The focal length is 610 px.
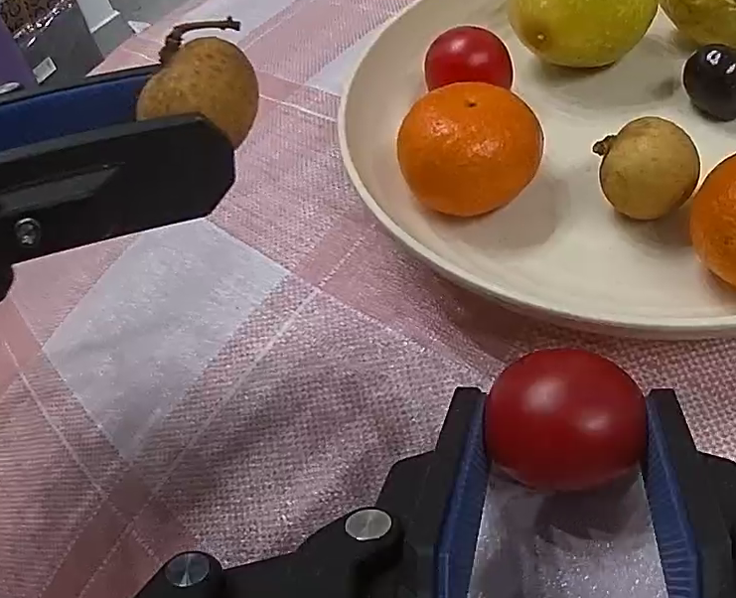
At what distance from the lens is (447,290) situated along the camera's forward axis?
166 mm

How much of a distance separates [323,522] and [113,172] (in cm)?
8.9

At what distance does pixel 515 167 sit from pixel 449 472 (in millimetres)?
90

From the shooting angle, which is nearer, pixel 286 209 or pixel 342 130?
pixel 342 130

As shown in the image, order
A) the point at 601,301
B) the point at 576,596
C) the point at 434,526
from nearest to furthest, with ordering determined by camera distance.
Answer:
the point at 434,526 < the point at 576,596 < the point at 601,301

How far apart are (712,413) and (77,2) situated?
5.524ft

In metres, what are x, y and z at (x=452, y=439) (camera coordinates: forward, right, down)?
(0.104, 0.014, 0.024)

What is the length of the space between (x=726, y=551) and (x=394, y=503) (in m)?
0.050

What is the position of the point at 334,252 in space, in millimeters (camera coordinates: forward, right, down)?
(187, -11, -14)

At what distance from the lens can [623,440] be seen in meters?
0.102

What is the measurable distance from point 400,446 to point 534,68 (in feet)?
0.479

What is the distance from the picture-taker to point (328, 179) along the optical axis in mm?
208

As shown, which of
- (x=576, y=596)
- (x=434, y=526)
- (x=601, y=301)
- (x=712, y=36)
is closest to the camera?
(x=434, y=526)

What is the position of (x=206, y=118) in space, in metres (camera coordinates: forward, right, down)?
(0.104, -0.031, -0.031)

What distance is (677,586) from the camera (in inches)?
2.87

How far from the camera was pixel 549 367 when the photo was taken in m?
0.109

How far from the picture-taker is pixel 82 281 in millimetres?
218

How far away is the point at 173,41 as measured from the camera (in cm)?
11.0

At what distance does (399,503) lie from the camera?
0.092 m

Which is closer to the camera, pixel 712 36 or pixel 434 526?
pixel 434 526

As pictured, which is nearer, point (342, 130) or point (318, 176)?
point (342, 130)

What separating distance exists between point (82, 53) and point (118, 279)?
1447mm

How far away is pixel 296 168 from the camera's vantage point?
0.217m
